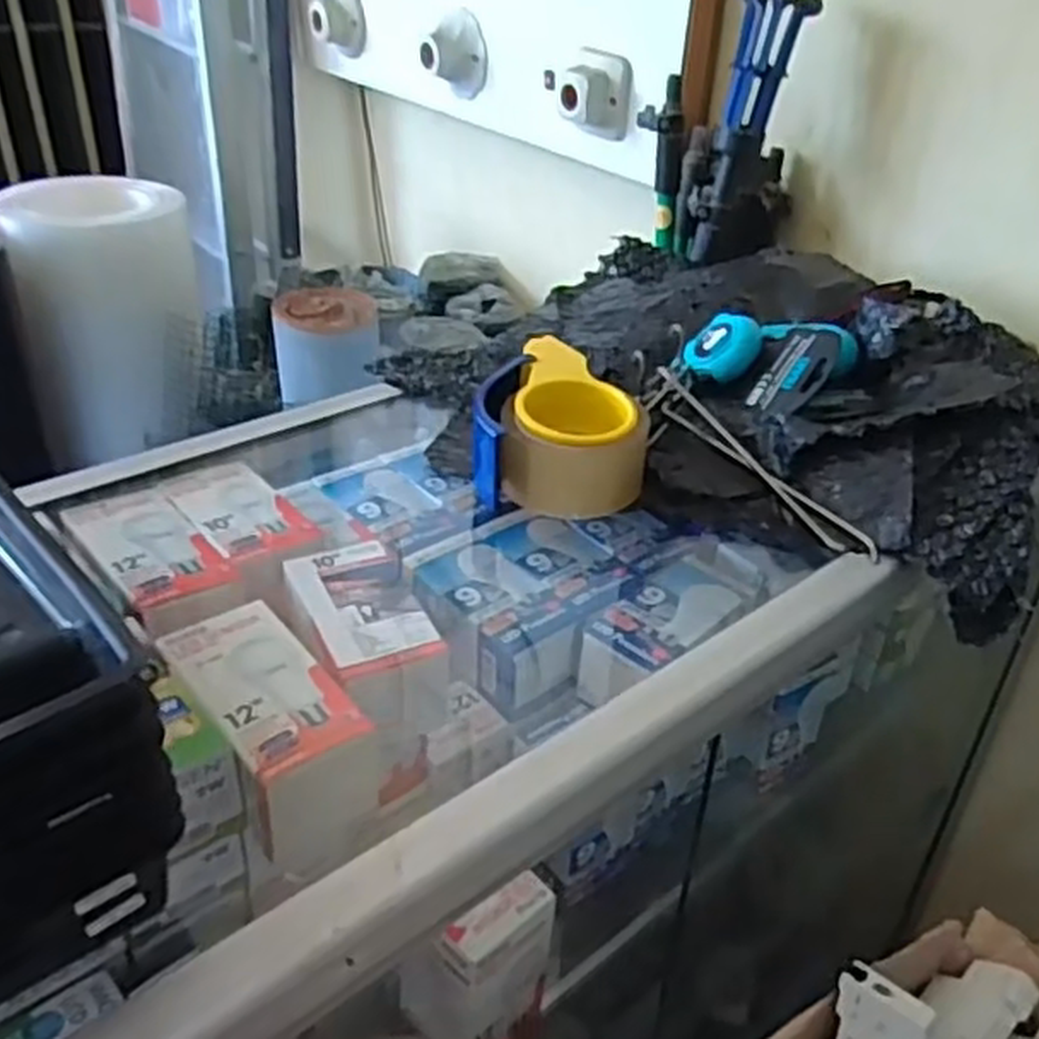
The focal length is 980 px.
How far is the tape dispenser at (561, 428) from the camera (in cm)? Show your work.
Opposite edges: (557, 338), (557, 519)
True span across the line of sight ≈ 12.4 cm
Span in the image = 519 - 338 = 181 px
Distance from the camera = focal length * true span / span in the image = 980 * 12.4 / 181 = 67.1 cm
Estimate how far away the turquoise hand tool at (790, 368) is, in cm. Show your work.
Opposite edges: (679, 352), (850, 370)
True span across the line of sight ≈ 12.5 cm
Span in the image = sqrt((850 - 679)^2 + (370 - 352)^2) = 172 px
Distance from the camera = focal length * true span / span in the image = 980 * 12.5 / 172 = 71.2 cm
